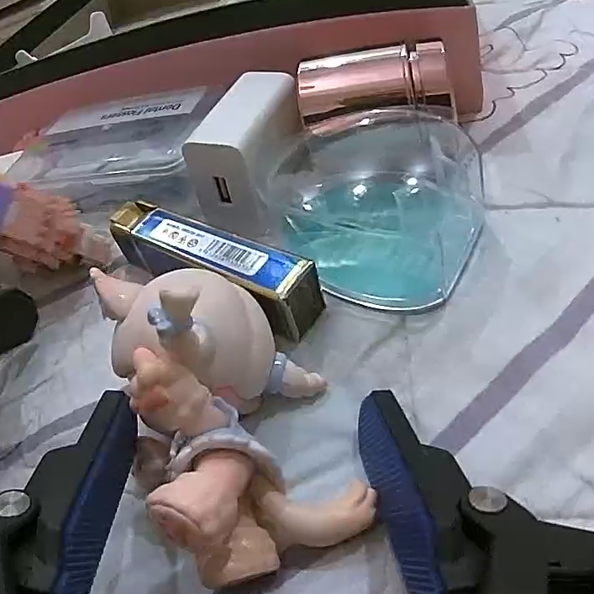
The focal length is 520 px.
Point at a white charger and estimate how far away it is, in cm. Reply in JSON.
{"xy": [239, 153], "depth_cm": 15.7}
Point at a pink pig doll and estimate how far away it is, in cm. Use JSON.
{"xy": [205, 371], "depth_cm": 10.3}
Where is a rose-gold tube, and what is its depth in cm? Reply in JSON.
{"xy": [373, 86], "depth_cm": 15.6}
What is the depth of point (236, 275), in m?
0.140
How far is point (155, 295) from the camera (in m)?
0.115
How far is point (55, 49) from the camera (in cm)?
34.5
